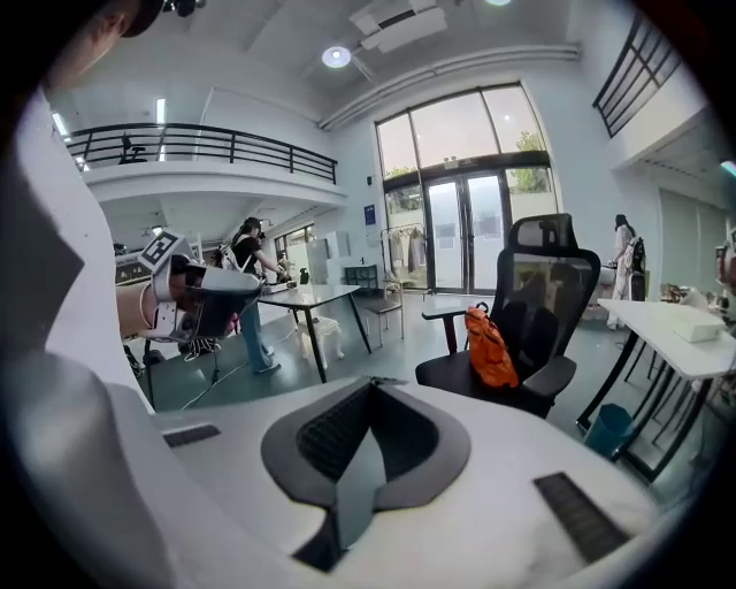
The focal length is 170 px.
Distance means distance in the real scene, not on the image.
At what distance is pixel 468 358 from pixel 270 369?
5.856 feet

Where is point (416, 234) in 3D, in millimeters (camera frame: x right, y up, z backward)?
(951, 1106, -3274)

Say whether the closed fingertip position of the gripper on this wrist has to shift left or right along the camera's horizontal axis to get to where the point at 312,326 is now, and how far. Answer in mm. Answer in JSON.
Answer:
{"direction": "left", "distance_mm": 397}

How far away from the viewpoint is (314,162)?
3.63 meters

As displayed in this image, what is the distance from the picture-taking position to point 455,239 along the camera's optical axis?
10.655 ft

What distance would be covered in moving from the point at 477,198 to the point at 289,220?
562.5cm

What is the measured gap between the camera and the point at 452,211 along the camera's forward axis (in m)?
3.15

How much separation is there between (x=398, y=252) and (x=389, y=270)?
481 millimetres

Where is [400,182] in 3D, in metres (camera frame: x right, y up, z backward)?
(0.730, 2.450, -3.550)

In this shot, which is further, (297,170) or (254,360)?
(297,170)

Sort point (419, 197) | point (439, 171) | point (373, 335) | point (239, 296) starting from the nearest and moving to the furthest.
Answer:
1. point (239, 296)
2. point (373, 335)
3. point (439, 171)
4. point (419, 197)

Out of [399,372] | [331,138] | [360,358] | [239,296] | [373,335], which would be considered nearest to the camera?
[239,296]

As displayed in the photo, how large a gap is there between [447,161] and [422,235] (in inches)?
64.54

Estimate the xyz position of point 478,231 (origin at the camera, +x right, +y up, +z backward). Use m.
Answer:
(2.136, 1.131, -2.949)

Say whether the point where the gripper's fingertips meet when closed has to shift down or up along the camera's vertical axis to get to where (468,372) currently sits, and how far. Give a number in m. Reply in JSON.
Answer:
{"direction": "down", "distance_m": 0.333}

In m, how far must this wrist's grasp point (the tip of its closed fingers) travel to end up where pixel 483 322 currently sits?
0.69

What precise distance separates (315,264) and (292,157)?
279.1 cm

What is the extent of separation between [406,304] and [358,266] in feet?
5.62

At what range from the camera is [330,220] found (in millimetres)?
4697

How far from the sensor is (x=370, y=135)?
3421mm

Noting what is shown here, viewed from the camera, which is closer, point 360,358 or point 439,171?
point 360,358

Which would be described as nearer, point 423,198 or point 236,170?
point 236,170

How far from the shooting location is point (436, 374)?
738 millimetres

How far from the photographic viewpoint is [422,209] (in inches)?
136.78

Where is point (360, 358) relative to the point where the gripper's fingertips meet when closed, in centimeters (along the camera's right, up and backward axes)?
(-7.5, -63.4, -157.4)

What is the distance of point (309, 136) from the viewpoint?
341.7cm

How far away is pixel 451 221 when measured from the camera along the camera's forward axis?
3213 millimetres
